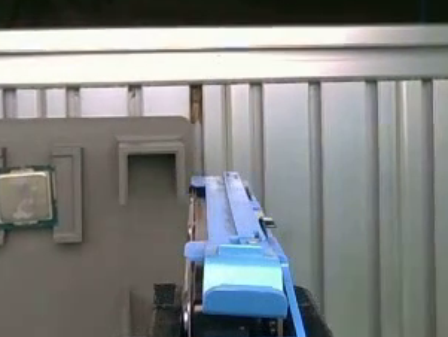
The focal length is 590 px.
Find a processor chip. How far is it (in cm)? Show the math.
Pixel: (24, 191)
Edge pixels: (23, 167), (26, 227)
Size in the image = √((26 - 23)² + (227 - 167)²) = 60 px
Physical size ≈ 3.6 cm
Depth = focal length · physical size / size in the image = 590 · 3.6 / 60 = 35.4 cm
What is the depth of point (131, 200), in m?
0.374
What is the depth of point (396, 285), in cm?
40.4
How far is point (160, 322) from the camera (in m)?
0.131
